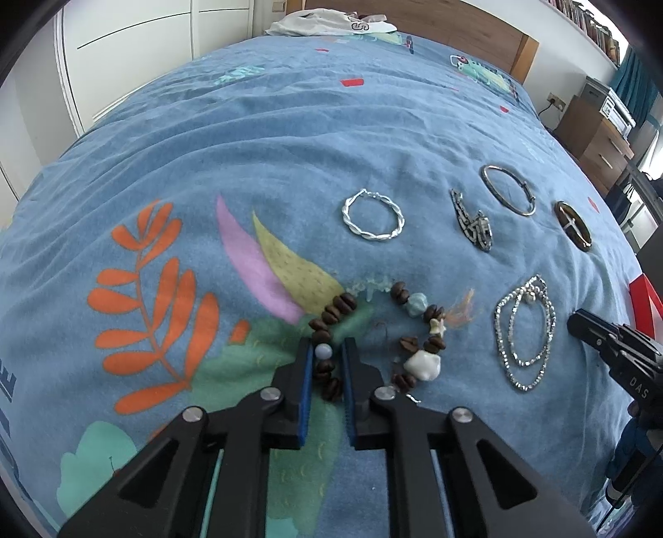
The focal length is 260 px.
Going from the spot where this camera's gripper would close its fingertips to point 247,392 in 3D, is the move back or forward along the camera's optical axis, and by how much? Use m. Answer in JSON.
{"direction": "back", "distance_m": 0.032}

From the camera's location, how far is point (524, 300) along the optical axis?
5.44 inches

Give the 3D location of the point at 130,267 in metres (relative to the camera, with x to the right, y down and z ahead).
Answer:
(-0.117, -0.007, 0.117)

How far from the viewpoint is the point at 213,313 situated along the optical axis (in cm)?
11.3

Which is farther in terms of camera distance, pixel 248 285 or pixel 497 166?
pixel 497 166

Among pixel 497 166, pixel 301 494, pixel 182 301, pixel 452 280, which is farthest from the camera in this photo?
pixel 497 166

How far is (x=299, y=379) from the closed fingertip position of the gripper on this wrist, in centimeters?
4.7

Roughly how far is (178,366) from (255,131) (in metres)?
0.182

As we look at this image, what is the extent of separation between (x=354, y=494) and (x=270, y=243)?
0.433ft

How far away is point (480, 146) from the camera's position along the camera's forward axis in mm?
231

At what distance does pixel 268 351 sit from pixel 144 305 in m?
0.073

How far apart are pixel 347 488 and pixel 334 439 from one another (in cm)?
2.5

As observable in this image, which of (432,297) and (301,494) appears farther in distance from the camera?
(432,297)

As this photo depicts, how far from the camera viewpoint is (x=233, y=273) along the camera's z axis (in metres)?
0.124

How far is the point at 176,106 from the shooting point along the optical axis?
223 millimetres

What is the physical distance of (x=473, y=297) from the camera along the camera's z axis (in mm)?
134

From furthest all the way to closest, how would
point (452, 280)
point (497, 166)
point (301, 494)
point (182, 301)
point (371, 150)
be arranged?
point (497, 166) > point (371, 150) > point (452, 280) > point (182, 301) > point (301, 494)

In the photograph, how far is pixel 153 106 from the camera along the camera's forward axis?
0.799ft

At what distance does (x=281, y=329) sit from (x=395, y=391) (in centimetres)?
5.8

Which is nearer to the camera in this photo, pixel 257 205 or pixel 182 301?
pixel 182 301

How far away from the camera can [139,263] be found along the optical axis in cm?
11.9

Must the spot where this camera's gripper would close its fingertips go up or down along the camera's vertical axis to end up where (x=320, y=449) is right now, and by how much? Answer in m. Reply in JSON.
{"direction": "down", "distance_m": 0.037}

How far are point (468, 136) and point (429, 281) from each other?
23.2cm

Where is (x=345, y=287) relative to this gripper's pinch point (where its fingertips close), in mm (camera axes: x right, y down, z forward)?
(9, -31, -3)

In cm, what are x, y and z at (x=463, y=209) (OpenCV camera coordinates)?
(10.2, -5.2, 16.7)

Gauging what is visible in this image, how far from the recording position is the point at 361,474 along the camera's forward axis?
3.35 inches

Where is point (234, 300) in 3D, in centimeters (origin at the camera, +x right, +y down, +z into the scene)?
(-4.5, 1.1, 11.7)
